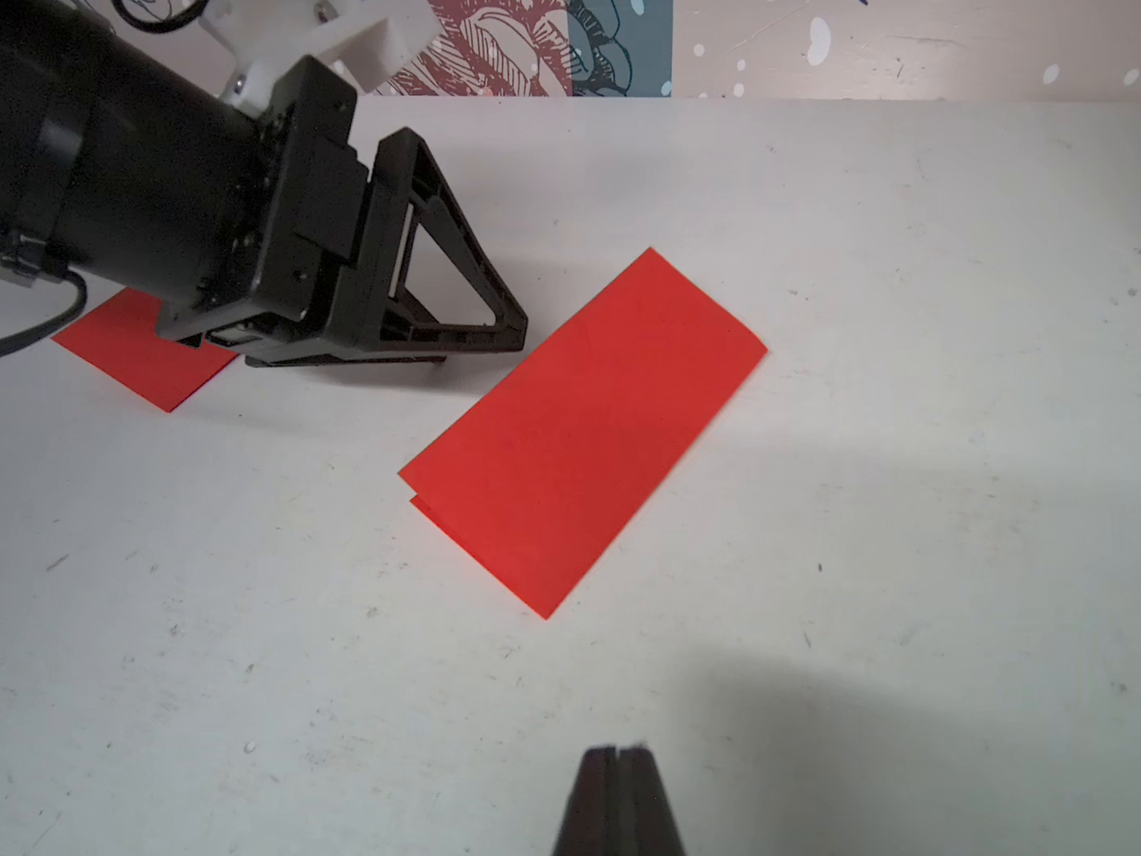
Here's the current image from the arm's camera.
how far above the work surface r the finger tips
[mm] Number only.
65
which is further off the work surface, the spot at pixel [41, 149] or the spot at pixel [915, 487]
spot at pixel [41, 149]
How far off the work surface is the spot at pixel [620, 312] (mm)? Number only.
16
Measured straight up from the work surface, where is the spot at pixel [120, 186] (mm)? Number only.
114
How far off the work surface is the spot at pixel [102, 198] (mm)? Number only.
114
